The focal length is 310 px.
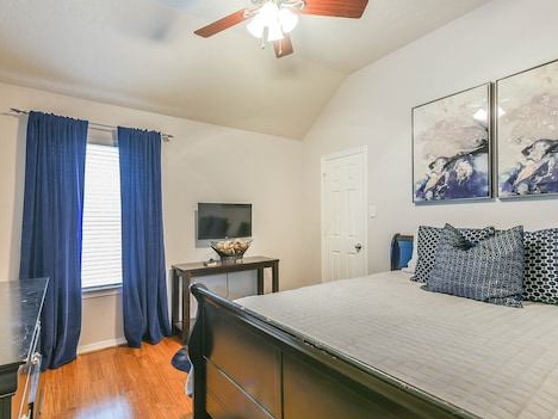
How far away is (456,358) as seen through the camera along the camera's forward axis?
1146 millimetres

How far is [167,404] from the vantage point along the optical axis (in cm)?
208

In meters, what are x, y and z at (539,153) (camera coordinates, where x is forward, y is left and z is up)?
(2.35, -1.89, 0.40)

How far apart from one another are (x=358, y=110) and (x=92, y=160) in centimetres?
300

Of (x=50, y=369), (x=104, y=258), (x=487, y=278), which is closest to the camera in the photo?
(x=487, y=278)

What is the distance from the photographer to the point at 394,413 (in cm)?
85

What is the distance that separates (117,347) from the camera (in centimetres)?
295

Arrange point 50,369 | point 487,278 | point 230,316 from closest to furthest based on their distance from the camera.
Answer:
1. point 230,316
2. point 487,278
3. point 50,369

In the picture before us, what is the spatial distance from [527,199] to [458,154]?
64 centimetres

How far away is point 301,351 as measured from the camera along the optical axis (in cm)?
112

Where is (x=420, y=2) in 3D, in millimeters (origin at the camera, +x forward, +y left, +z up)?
(2638, -1150, 1691)

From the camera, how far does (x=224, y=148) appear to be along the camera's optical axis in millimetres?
3888

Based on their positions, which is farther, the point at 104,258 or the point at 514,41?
the point at 104,258

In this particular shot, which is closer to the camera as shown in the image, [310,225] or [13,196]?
[13,196]

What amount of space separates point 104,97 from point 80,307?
6.70ft

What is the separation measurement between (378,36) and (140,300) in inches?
139

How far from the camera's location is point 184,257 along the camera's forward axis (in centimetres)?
348

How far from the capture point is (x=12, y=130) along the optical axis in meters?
2.59

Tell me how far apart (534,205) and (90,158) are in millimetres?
3870

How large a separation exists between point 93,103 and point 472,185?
11.9 feet

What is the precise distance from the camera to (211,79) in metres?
3.25

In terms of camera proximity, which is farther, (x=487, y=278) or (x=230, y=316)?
(x=487, y=278)

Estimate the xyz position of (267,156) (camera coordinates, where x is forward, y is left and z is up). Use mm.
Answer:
(4301, 174, 725)
